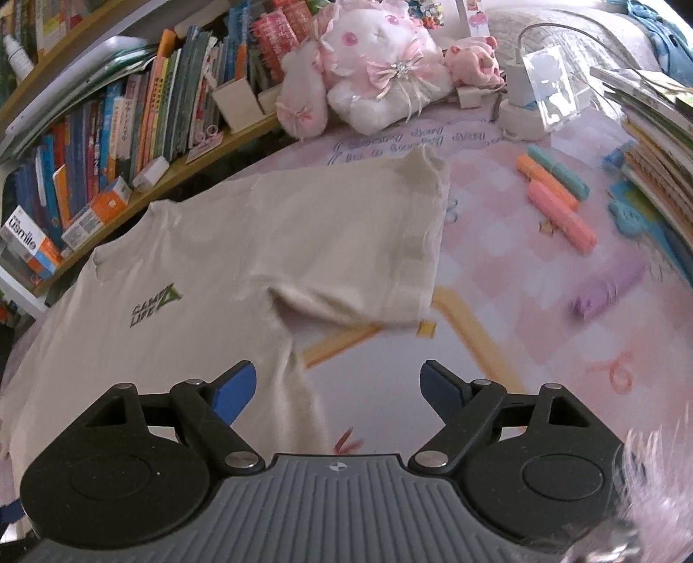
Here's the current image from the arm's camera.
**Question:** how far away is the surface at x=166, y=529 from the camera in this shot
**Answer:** Estimated at 3.5 centimeters.

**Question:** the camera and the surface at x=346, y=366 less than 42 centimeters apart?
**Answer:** yes

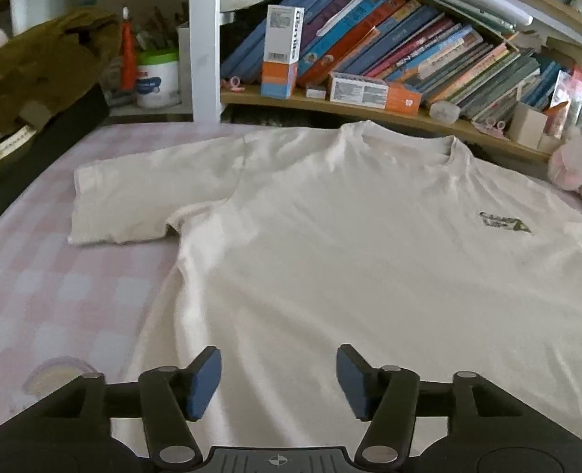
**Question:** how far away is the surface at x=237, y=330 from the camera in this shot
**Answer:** Estimated at 21.8 centimeters.

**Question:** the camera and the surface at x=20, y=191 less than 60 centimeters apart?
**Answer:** yes

